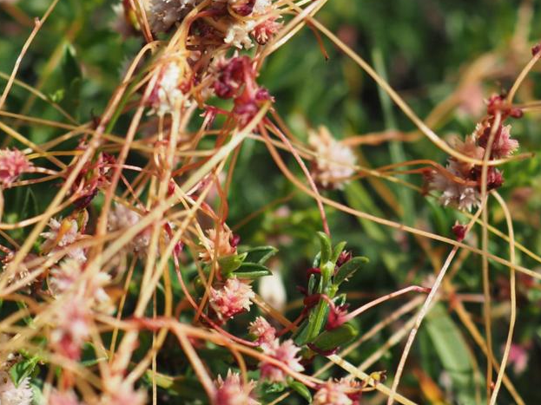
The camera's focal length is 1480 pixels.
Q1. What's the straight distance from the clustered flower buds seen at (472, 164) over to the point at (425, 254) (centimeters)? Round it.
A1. approx 3 centimeters

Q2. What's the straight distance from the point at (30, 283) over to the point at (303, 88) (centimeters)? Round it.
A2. approx 7 centimeters

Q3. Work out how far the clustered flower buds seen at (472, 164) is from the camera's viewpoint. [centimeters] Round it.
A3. It's roughly 19 centimeters from the lens.

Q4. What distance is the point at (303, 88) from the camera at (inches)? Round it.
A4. Close to 9 inches.

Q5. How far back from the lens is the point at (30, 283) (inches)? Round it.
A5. Depth: 7 inches.

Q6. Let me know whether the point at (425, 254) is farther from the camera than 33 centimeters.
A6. No

